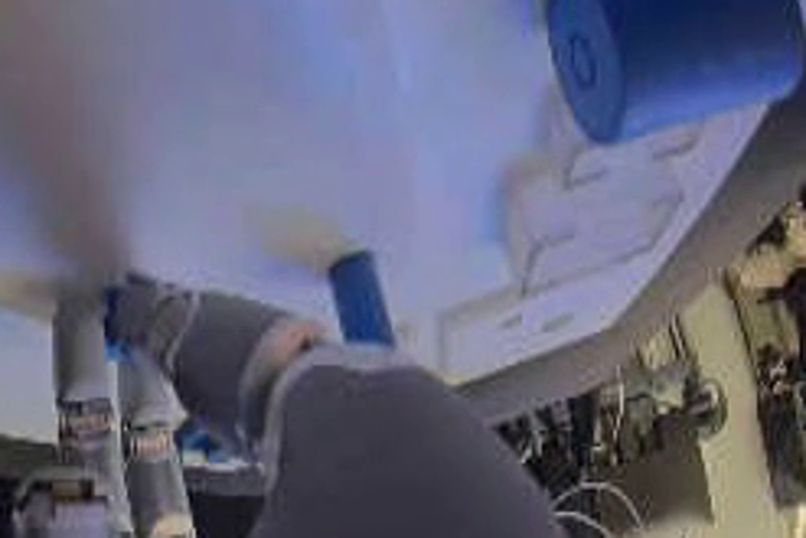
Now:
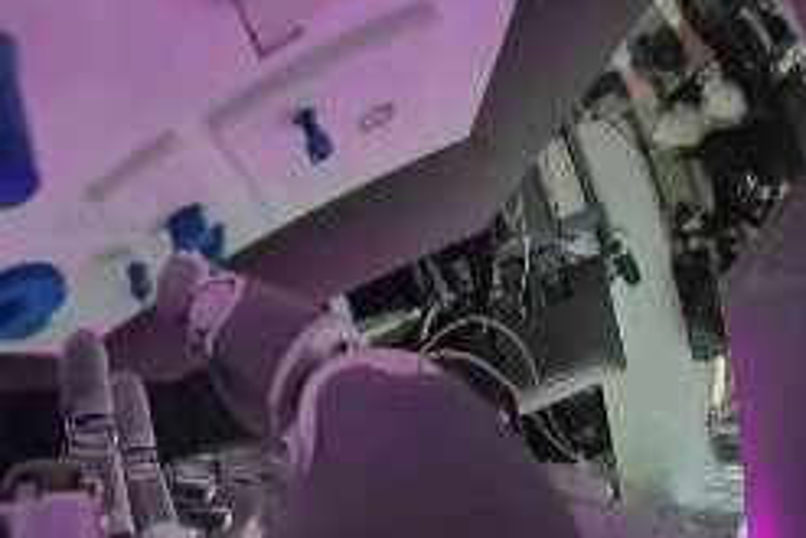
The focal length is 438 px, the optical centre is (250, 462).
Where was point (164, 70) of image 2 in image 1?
[439, 284]
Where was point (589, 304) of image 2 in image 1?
[678, 456]
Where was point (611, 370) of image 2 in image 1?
[698, 522]
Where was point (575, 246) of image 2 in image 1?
[667, 395]
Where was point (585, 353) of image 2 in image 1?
[673, 505]
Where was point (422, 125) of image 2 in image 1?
[584, 323]
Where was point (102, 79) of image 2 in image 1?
[396, 284]
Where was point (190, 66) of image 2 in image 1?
[457, 284]
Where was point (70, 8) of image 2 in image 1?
[409, 233]
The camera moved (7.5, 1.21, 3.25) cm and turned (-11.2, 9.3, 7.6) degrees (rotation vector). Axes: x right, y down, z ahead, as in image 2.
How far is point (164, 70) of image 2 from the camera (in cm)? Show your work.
In image 1: (439, 284)
Lens distortion: too large to triangulate
Depth by eye ≈ 13.6 cm
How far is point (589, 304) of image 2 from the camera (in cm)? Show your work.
In image 1: (678, 456)
Lens distortion: too large to triangulate
Depth by eye ≈ 128.5 cm
